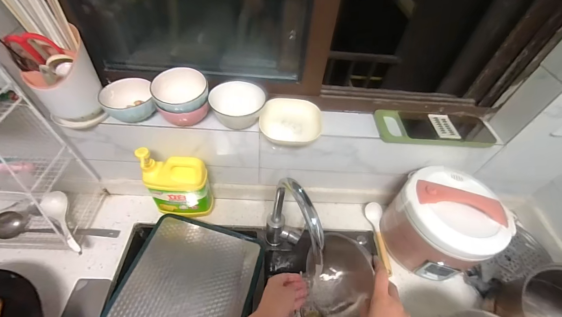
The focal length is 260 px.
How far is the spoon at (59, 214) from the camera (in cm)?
65.7
